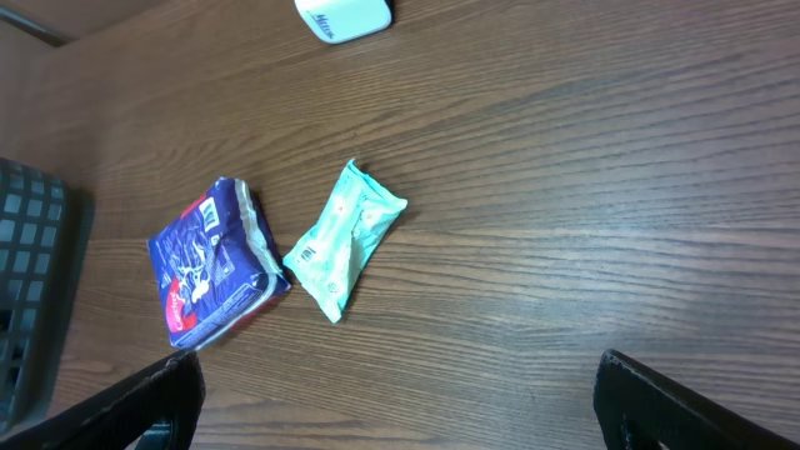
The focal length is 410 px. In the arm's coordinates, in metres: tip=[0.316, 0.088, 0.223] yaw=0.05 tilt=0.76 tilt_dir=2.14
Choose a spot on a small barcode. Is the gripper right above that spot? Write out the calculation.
Small barcode: pixel (206, 206)
Going straight down, the gripper lands at: (529, 331)
Gap right in the image ≈ -0.290 m
Gap up in the image ≈ 0.113 m
Image right, in the arm's axes = (cos(yaw), sin(yaw)) = (cos(0.05), sin(0.05)) = (0.999, 0.050)
Image up, in the arm's axes = (-sin(yaw), cos(yaw)) = (-0.050, 0.999)
Move = gap right × image right + gap up × image up = -0.290 × (0.999, 0.050) + 0.113 × (-0.050, 0.999) = (-0.295, 0.098) m
Goal = tip + move = (0.316, 0.088) + (-0.295, 0.098) = (0.021, 0.186) m
Length of the move = √((-0.295)² + 0.098²) = 0.311 m
Lined up (within 0.02 m)? 0.311 ≥ 0.02, so no
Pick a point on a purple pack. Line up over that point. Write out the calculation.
Purple pack: pixel (218, 269)
Going straight down, the gripper lands at: (529, 331)
Gap right in the image ≈ -0.269 m
Gap up in the image ≈ 0.051 m
Image right, in the arm's axes = (cos(yaw), sin(yaw)) = (cos(0.05), sin(0.05)) = (0.999, 0.050)
Image up, in the arm's axes = (-sin(yaw), cos(yaw)) = (-0.050, 0.999)
Move = gap right × image right + gap up × image up = -0.269 × (0.999, 0.050) + 0.051 × (-0.050, 0.999) = (-0.271, 0.037) m
Goal = tip + move = (0.316, 0.088) + (-0.271, 0.037) = (0.045, 0.125) m
Length of the move = √((-0.271)² + 0.037²) = 0.274 m
Already lined up (within 0.02 m)? 0.274 ≥ 0.02, so no
